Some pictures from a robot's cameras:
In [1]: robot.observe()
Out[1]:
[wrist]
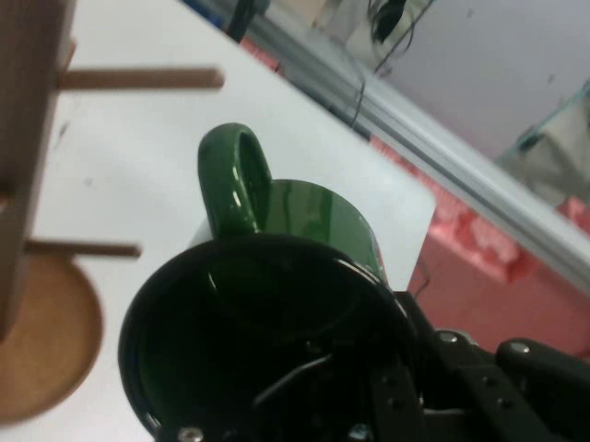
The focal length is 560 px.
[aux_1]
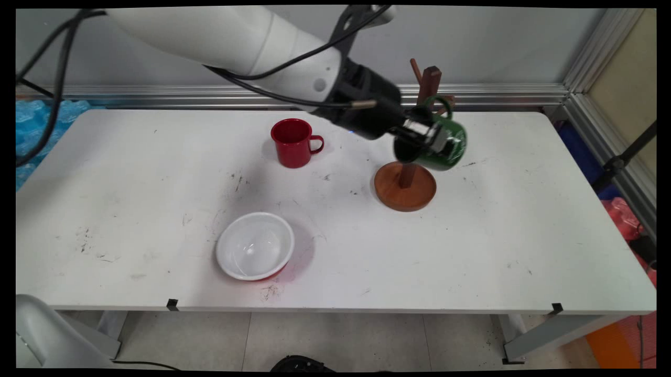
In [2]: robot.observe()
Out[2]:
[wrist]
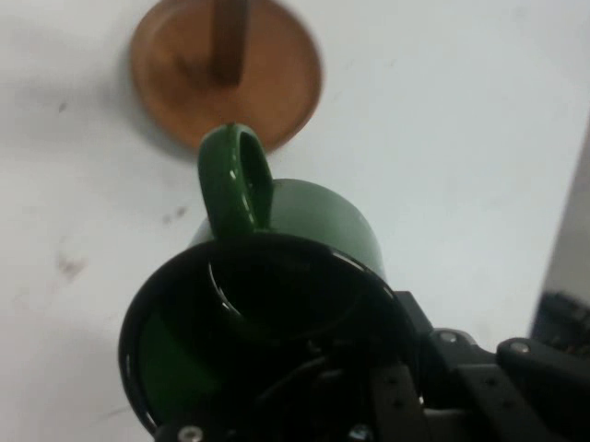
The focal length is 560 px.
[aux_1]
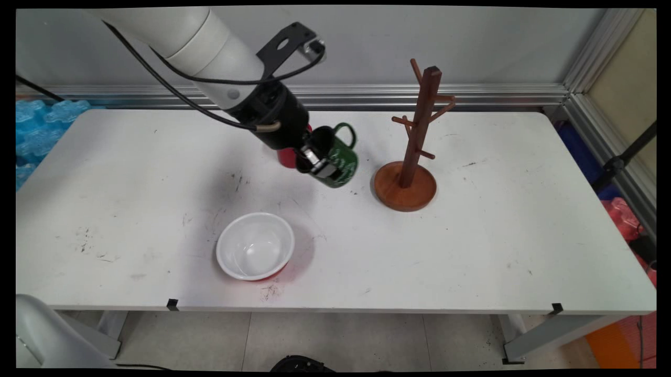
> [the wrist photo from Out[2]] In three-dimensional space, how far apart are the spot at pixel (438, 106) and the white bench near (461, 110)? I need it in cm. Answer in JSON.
{"result_cm": 2.1}
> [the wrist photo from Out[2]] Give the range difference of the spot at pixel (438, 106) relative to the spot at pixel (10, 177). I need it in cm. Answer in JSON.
{"result_cm": 7.9}
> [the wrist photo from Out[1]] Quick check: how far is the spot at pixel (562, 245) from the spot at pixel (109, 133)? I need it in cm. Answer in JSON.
{"result_cm": 80.1}
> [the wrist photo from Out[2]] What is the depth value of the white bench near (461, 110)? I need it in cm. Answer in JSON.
{"result_cm": 48.4}
